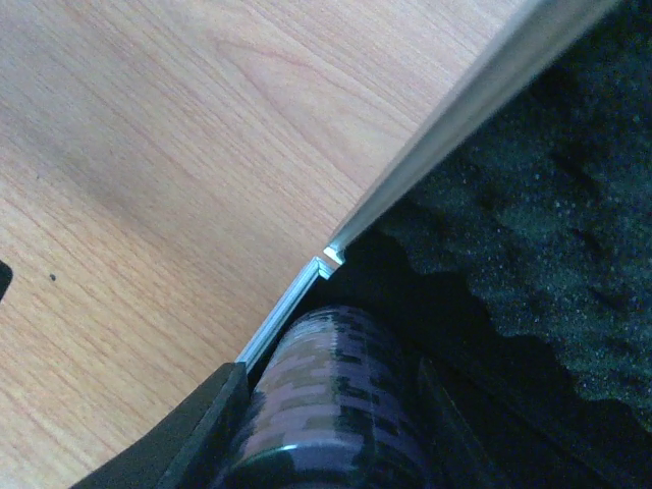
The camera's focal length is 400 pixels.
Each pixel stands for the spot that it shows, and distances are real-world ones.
How far is the spot at (188, 83) located from the spot at (336, 26)?

90 millimeters

How far is the spot at (32, 340) located from the spot at (182, 131)?

96 millimeters

How far is the spot at (217, 215) located from the spot at (267, 304)?

41 millimeters

